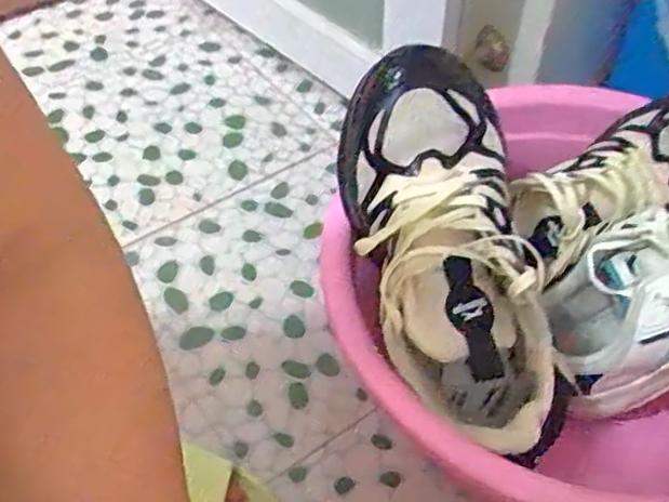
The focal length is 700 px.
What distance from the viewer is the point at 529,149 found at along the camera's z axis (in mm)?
671

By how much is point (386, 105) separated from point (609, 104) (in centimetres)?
26.8

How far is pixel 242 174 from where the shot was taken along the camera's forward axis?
2.637 feet

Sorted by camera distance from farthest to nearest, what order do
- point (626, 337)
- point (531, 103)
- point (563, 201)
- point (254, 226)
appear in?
1. point (254, 226)
2. point (531, 103)
3. point (563, 201)
4. point (626, 337)

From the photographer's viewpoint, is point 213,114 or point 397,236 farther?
point 213,114

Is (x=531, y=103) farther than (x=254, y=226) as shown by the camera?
No

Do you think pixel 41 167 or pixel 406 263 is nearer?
pixel 41 167

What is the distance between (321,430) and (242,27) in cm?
60.6

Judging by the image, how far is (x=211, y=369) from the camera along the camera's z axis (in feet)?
2.128

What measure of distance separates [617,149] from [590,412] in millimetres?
218

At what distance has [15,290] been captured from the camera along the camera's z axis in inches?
9.98

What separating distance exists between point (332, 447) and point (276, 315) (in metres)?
0.147

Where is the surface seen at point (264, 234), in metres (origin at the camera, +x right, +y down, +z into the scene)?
(-0.075, -0.018, 0.750)

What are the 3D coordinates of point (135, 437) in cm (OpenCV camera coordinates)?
(-8.1, 7.6, 28.5)

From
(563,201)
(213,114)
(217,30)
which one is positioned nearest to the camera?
(563,201)

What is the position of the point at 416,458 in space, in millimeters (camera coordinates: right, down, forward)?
(68, 172, 581)

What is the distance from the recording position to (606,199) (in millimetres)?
558

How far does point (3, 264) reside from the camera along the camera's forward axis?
0.821 feet

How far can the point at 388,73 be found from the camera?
0.484 metres

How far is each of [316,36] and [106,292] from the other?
0.647 m

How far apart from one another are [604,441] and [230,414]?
333 mm

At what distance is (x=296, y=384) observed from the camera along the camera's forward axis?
0.636 meters

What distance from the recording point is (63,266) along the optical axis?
268 millimetres
